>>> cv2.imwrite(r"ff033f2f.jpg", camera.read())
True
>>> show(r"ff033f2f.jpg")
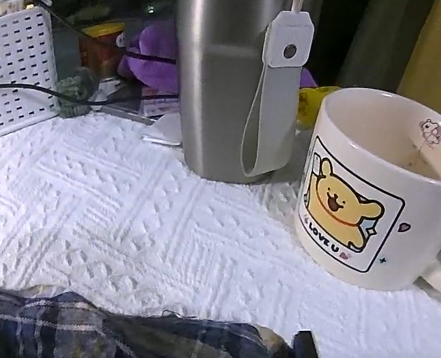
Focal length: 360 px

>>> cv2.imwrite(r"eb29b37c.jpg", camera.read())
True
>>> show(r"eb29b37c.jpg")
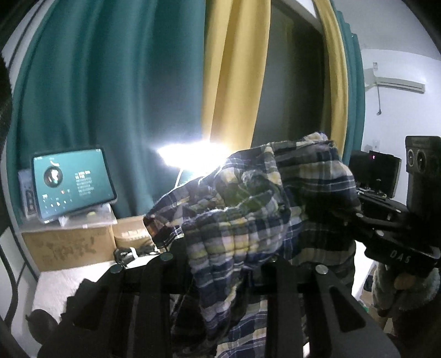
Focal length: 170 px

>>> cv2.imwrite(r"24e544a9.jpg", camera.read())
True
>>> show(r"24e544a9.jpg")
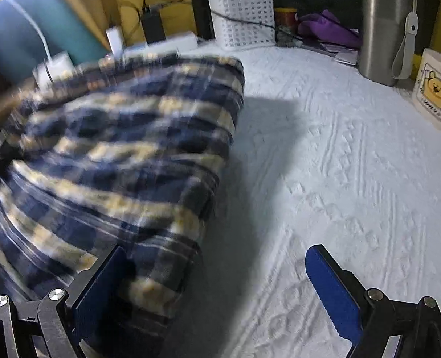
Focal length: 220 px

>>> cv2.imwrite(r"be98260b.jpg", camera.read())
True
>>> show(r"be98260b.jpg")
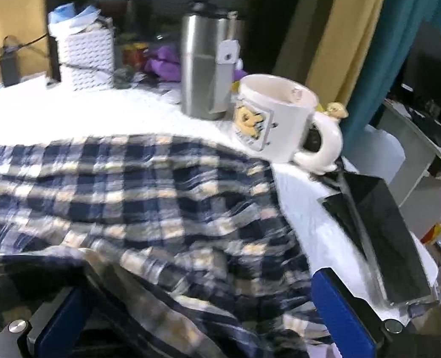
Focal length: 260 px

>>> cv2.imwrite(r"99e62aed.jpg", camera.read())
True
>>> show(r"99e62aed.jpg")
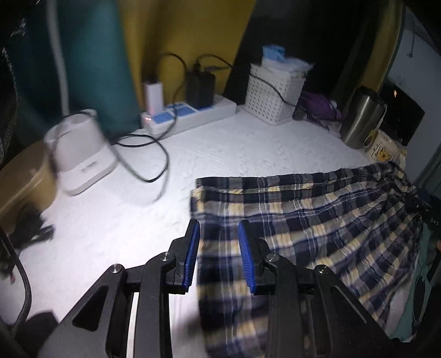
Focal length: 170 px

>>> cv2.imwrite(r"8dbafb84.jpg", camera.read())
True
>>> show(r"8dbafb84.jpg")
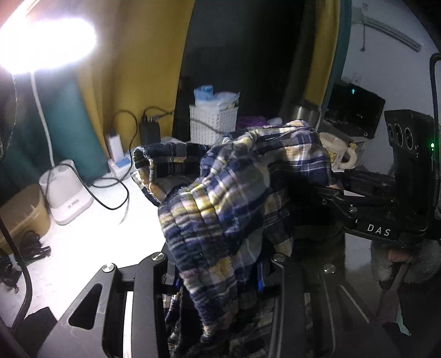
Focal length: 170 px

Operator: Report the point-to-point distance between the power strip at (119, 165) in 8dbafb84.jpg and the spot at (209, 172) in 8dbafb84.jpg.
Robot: Looks like 327 millimetres.
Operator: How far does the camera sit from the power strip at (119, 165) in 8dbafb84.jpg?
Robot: It's about 323 millimetres away.
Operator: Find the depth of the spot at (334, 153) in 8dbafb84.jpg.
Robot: 380 millimetres, roughly.
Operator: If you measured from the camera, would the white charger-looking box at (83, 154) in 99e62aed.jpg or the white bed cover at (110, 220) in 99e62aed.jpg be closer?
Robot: The white bed cover, I think.
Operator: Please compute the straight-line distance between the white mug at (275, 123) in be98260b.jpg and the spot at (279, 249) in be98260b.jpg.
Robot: Approximately 150 millimetres.
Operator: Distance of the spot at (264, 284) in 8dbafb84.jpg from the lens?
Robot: About 65 millimetres from the camera.
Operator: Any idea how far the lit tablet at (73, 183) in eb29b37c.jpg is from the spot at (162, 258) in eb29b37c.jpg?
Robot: Looks like 405 millimetres.
